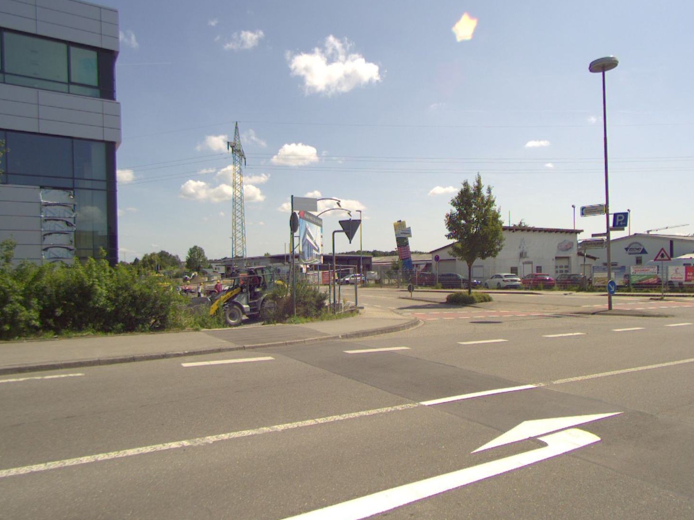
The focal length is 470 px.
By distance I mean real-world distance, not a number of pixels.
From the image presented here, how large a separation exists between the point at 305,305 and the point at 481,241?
617 inches

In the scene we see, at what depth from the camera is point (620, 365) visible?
757 centimetres

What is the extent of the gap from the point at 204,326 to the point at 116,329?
6.28 ft

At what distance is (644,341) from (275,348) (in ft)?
26.2

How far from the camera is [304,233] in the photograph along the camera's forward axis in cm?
1829

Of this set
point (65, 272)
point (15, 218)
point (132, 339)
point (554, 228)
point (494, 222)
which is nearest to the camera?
point (132, 339)

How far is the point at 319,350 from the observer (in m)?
8.52

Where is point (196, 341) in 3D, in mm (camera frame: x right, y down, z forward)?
(-2818, 1478, 8695)

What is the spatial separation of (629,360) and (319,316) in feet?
28.9

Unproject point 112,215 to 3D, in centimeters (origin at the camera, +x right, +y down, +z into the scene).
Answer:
(-1160, -213, 2303)

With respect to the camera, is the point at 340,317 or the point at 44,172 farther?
the point at 44,172

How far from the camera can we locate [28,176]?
2109 centimetres

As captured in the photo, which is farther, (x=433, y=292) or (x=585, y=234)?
(x=433, y=292)

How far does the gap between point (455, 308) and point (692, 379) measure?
15614 millimetres

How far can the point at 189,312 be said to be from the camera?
12.6 m

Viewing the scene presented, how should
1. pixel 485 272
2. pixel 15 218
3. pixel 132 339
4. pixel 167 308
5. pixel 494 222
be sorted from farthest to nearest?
pixel 485 272 > pixel 494 222 > pixel 15 218 > pixel 167 308 > pixel 132 339

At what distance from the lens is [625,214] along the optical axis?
2005 centimetres

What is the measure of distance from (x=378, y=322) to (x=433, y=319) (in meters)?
3.90

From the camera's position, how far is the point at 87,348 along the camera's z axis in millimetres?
7693

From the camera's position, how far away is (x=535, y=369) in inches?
281

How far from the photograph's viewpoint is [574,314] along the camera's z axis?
17.7 meters

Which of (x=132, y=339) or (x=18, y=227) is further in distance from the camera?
(x=18, y=227)

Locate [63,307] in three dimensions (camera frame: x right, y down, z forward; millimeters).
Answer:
(-5839, 943, 9505)
